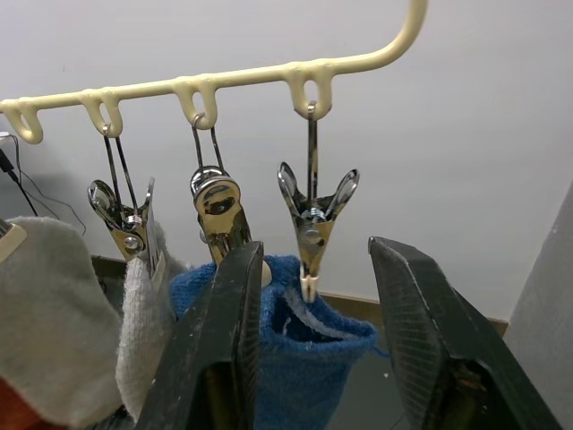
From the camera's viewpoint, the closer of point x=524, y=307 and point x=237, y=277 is point x=237, y=277.
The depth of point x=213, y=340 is 6.3 cm.
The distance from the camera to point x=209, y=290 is 7.5 cm.
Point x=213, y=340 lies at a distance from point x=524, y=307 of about 95.9 cm.
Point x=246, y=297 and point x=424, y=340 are 3.7 cm apart.
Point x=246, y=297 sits 7.4 cm from the camera.
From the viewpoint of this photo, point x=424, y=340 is 6.8 cm away.
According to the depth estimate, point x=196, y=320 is 6.8 cm from the camera.
